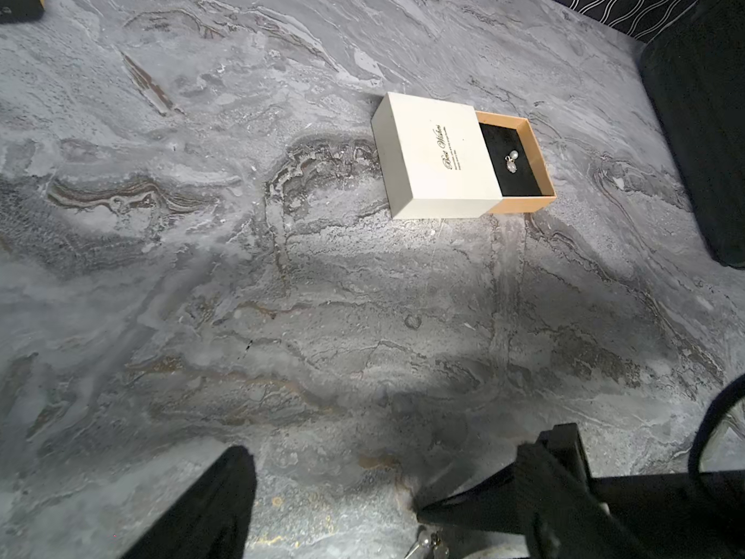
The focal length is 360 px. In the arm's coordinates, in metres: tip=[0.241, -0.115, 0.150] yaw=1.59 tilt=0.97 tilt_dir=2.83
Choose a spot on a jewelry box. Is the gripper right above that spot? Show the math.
Jewelry box: at (437, 157)
Spot straight below the gripper: (280, 451)
Error right in the picture ≈ 0.093 m
Error up in the picture ≈ 0.201 m
Picture right, in the arm's axes = (cos(yaw), sin(yaw)) = (cos(1.59), sin(1.59)) = (-0.019, 1.000)
Picture up, in the arm's axes = (-sin(yaw), cos(yaw)) = (-1.000, -0.019)
Move = error right × picture right + error up × picture up = 0.093 × (-0.019, 1.000) + 0.201 × (-1.000, -0.019) = (-0.203, 0.089) m
Target = tip + move = (0.241, -0.115) + (-0.203, 0.089) = (0.038, -0.026) m
Length of the move = √((-0.203)² + 0.089²) = 0.222 m
Lined up (within 0.02 m)? 0.222 ≥ 0.02, so no
